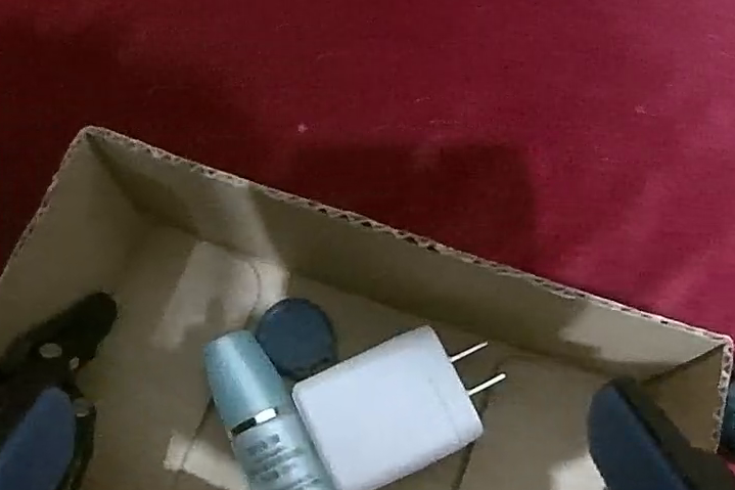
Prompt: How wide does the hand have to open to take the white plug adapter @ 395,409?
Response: 5.1 centimeters

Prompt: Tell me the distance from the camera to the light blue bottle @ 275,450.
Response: 18.8 centimeters

